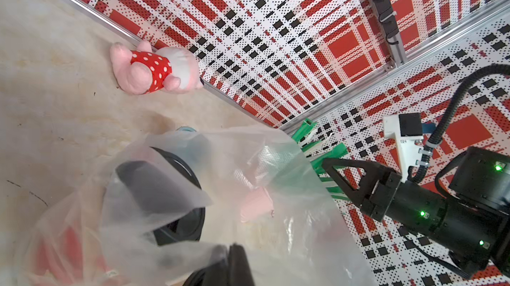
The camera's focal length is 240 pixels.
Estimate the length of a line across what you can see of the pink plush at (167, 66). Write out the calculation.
Actual span ≈ 16.2 cm
Opposite edges: (113, 68), (198, 65)
Apparent span = √((198 - 113)² + (68 - 65)²) = 85 px
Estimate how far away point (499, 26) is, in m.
0.641
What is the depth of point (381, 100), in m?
0.780
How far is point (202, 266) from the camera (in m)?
0.087
